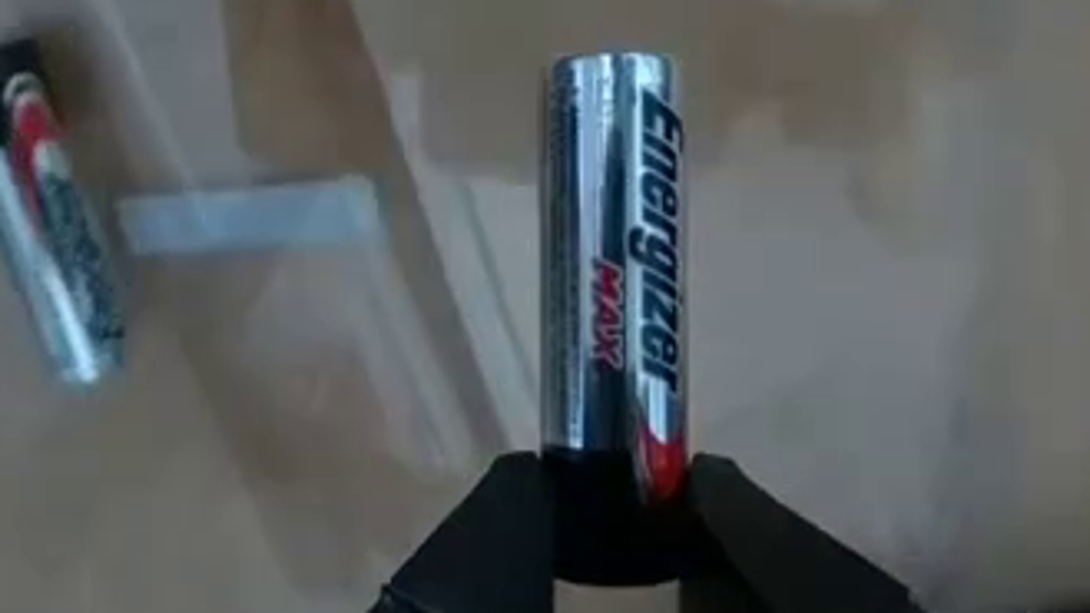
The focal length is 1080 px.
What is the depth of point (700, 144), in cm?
15.4
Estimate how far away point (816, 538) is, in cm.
8.4
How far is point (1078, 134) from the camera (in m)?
0.152
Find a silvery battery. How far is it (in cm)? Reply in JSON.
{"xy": [614, 243], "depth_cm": 9.7}
